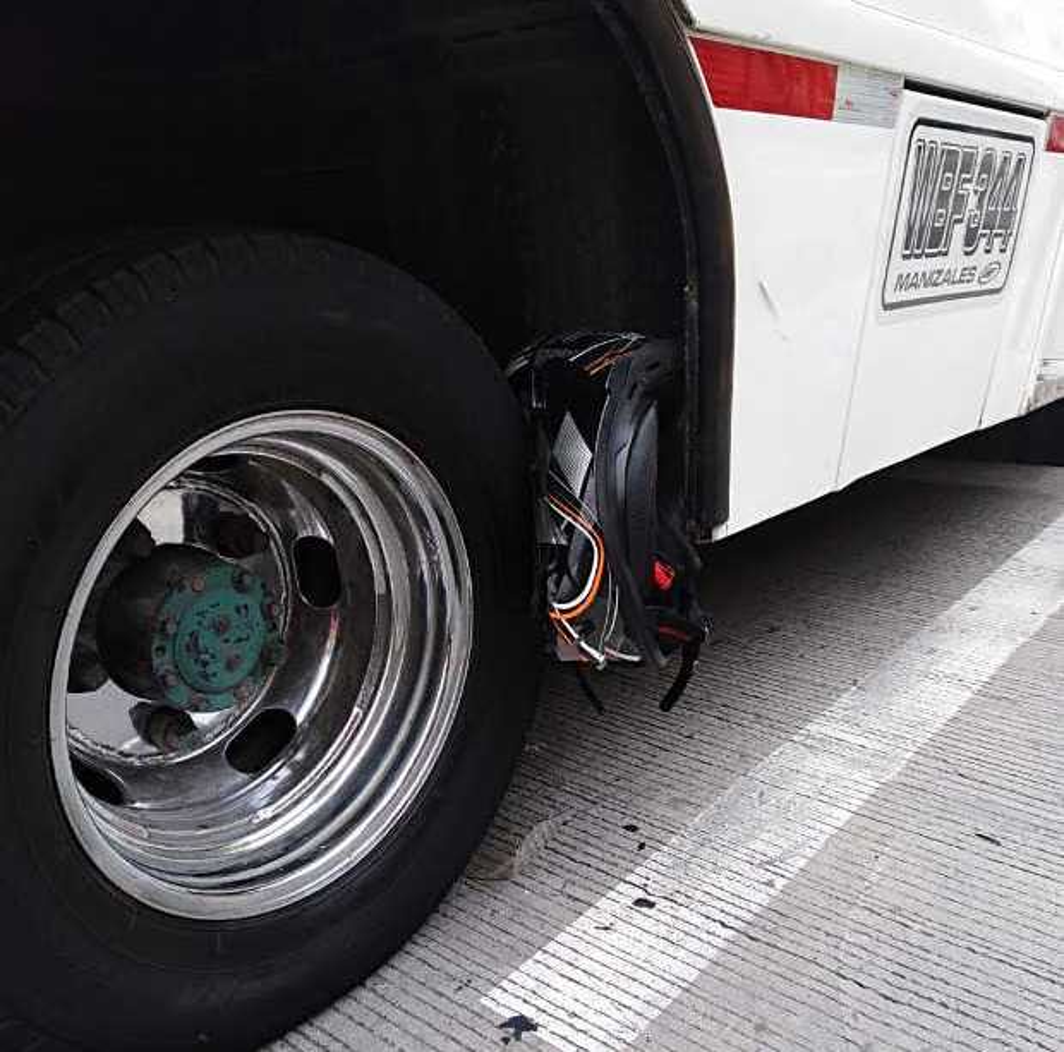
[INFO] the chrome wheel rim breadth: 49 cm
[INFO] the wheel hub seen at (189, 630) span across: 16 cm
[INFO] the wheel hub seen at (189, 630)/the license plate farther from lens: the license plate
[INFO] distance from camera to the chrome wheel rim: 158 cm
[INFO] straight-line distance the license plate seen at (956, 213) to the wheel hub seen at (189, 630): 104 cm
